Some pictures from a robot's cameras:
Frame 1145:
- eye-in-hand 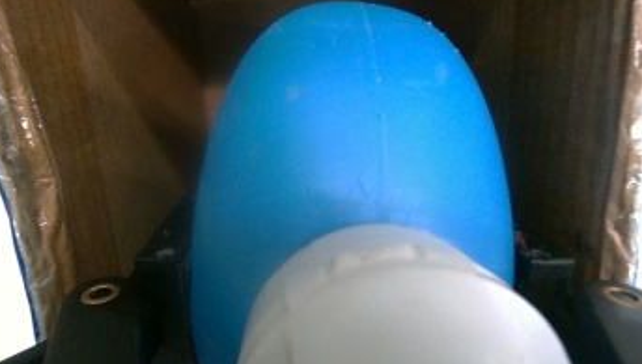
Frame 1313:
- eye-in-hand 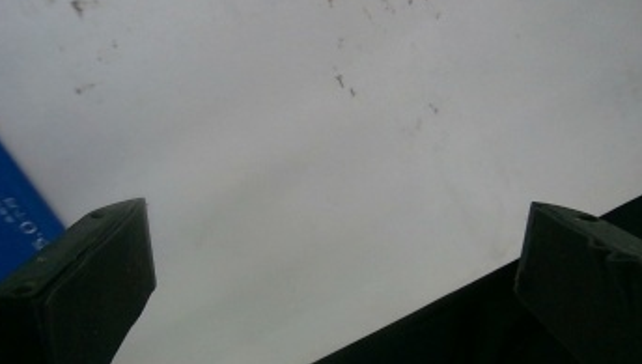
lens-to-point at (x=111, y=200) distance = 9.0 inches
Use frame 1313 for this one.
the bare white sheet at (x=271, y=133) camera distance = 9.3 inches
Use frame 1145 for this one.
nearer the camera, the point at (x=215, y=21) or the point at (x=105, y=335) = The point at (x=105, y=335)
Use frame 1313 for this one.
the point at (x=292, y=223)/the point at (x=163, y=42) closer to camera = The point at (x=163, y=42)
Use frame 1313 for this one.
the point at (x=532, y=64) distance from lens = 10.1 inches
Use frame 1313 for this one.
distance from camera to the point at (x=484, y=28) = 9.7 inches
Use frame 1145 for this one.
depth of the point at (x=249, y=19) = 8.3 inches
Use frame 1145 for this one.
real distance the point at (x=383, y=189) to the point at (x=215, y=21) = 6.9 inches
